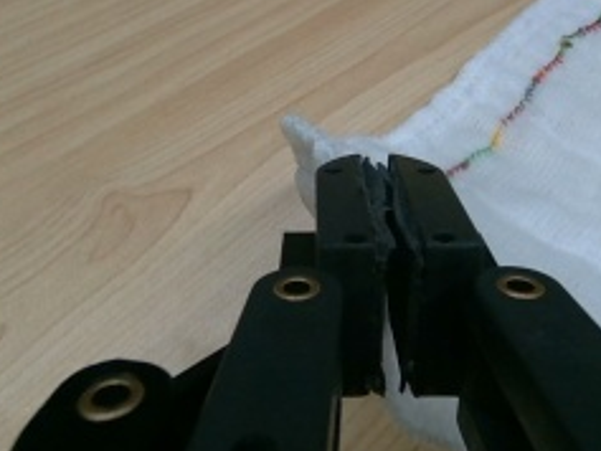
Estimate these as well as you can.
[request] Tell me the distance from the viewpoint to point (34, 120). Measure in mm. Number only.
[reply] 204
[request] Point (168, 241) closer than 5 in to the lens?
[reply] no
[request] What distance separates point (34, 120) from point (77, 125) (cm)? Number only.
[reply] 1.6
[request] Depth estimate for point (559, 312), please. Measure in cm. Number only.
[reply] 6.7
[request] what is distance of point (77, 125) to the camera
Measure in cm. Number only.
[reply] 20.2
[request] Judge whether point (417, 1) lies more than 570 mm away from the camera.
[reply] no
